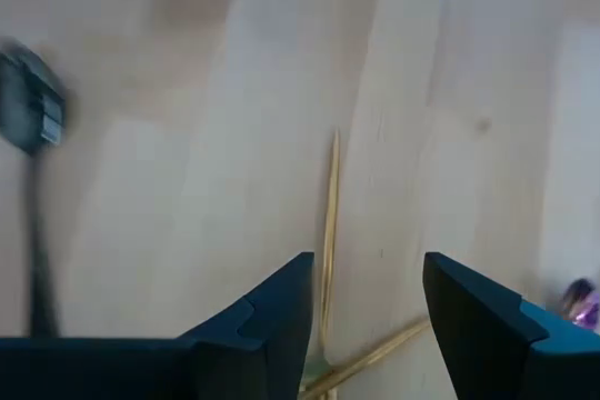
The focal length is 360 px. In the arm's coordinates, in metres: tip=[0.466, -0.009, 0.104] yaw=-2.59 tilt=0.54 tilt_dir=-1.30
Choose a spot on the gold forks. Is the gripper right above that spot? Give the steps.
Gold forks: pixel (330, 256)
Going straight down, the gripper lands at: (323, 266)
Gap right in the picture ≈ 0.005 m
Gap up in the picture ≈ 0.005 m
Picture right, in the arm's axes = (cos(yaw), sin(yaw)) = (cos(-2.59), sin(-2.59)) = (-0.852, -0.524)
Picture up, in the arm's axes = (-sin(yaw), cos(yaw)) = (0.524, -0.852)
Move = gap right * picture right + gap up * picture up = 0.005 * (-0.852, -0.524) + 0.005 * (0.524, -0.852) = (-0.002, -0.007) m
Goal = tip + move = (0.466, -0.009) + (-0.002, -0.007) = (0.464, -0.016) m
Length of the move = sqrt((-0.002)^2 + (-0.007)^2) = 0.007 m
Lined up (within 0.02 m)? 0.007 < 0.02, so yes
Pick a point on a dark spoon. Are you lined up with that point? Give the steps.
Dark spoon: pixel (25, 106)
Going straight down, the gripper lands at: (323, 266)
Gap right in the picture ≈ -0.163 m
Gap up in the picture ≈ 0.084 m
Picture right, in the arm's axes = (cos(yaw), sin(yaw)) = (cos(-2.59), sin(-2.59)) = (-0.852, -0.524)
Picture up, in the arm's axes = (-sin(yaw), cos(yaw)) = (0.524, -0.852)
Move = gap right * picture right + gap up * picture up = -0.163 * (-0.852, -0.524) + 0.084 * (0.524, -0.852) = (0.183, 0.014) m
Goal = tip + move = (0.466, -0.009) + (0.183, 0.014) = (0.649, 0.005) m
Length of the move = sqrt(0.183^2 + 0.014^2) = 0.184 m
Lined up (within 0.02 m)? 0.184 >= 0.02, so no
